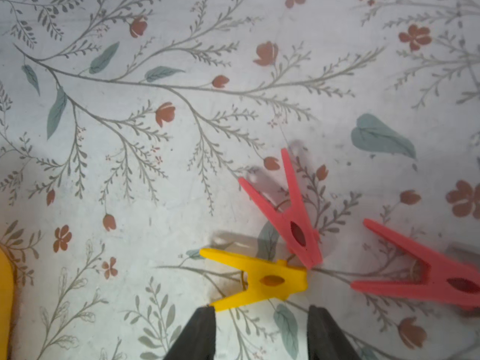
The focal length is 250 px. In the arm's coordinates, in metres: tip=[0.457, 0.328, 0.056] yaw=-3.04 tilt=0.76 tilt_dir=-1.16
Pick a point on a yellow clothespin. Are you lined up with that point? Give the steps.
Yellow clothespin: at (265, 281)
Where the gripper would land if lowered vertically: (279, 307)
Error right in the image: about -0.005 m
Error up in the image: about 0.012 m
Image right, in the arm's axes = (cos(yaw), sin(yaw)) = (cos(-3.04), sin(-3.04)) = (-0.995, -0.101)
Image up, in the arm's axes = (-sin(yaw), cos(yaw)) = (0.101, -0.995)
Move = error right * image right + error up * image up = -0.005 * (-0.995, -0.101) + 0.012 * (0.101, -0.995) = (0.006, -0.011) m
New position = tip + move = (0.457, 0.328) + (0.006, -0.011) = (0.463, 0.317) m
Length of the move = sqrt(0.006^2 + (-0.011)^2) = 0.013 m
Lined up (within 0.02 m)? 0.013 < 0.02, so yes
